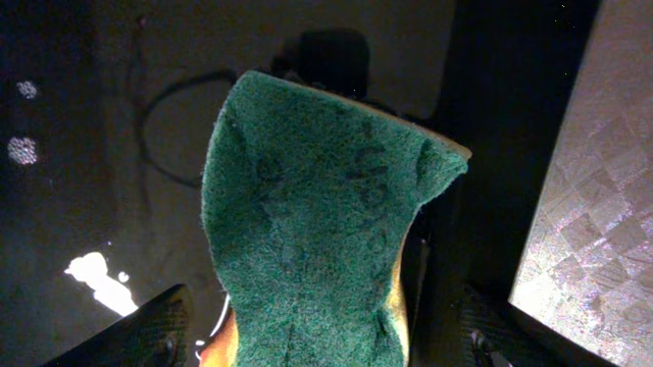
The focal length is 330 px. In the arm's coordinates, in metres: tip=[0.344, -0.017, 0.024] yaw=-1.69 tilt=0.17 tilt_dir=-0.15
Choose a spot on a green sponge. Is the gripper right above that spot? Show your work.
Green sponge: at (315, 224)
Spot straight below the gripper: (324, 298)
Offset right in the picture ≈ -0.003 m
Offset up in the picture ≈ 0.022 m
Picture right, in the arm's axes = (cos(yaw), sin(yaw)) = (cos(-1.69), sin(-1.69)) = (-0.119, -0.993)
Picture up, in the arm's axes = (-sin(yaw), cos(yaw)) = (0.993, -0.119)
Move = offset right × picture right + offset up × picture up = -0.003 × (-0.119, -0.993) + 0.022 × (0.993, -0.119) = (0.022, 0.000) m
Target = tip + move = (0.344, -0.017) + (0.022, 0.000) = (0.366, -0.017) m
Distance to move = √(0.022² + 0.000²) = 0.022 m
Lined up (within 0.02 m)? 0.022 ≥ 0.02, so no
